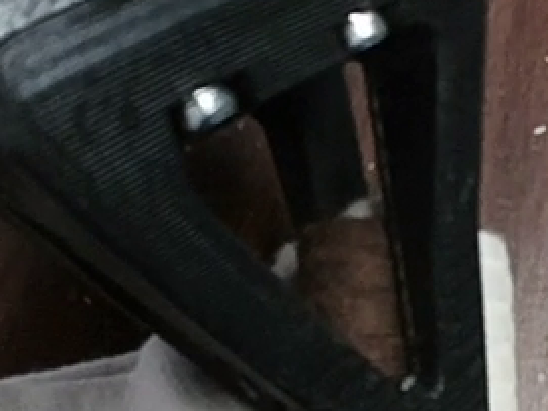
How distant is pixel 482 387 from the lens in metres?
0.093

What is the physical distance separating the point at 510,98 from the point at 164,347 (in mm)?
103

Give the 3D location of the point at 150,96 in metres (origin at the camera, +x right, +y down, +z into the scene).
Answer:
(-0.012, -0.010, 0.062)

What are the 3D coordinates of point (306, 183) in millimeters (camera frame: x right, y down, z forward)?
(6, -4, 116)

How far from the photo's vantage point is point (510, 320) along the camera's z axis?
0.129 metres

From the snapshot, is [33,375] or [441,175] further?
[33,375]

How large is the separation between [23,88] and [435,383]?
65 millimetres

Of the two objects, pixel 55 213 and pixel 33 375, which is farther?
pixel 33 375

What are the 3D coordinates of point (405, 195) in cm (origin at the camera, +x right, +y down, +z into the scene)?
(1.8, -0.1, 9.0)

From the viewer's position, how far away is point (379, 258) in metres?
0.104

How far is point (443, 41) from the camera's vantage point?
0.264 feet

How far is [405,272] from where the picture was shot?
0.300ft

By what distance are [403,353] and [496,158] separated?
0.073 m

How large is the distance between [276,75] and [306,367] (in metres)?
0.033

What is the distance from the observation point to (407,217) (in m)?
0.090

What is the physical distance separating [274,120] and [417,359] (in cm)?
5.1

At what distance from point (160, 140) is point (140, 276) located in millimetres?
13

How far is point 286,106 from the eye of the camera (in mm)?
116

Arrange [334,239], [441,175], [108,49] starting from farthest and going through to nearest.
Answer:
[334,239], [441,175], [108,49]

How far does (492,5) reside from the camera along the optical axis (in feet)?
0.593

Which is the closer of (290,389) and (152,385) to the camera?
(290,389)

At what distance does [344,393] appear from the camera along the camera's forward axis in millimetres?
81

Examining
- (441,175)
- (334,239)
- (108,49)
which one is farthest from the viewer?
(334,239)
